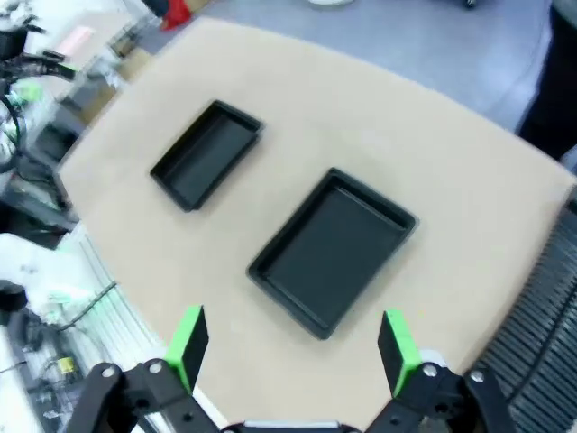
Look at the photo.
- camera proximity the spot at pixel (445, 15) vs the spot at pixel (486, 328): the spot at pixel (486, 328)
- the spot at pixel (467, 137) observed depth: 427 mm
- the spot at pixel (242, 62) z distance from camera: 622 mm
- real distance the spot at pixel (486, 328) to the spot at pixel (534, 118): 947 mm
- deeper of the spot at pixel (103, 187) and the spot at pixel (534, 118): the spot at pixel (534, 118)
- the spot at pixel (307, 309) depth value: 406 mm
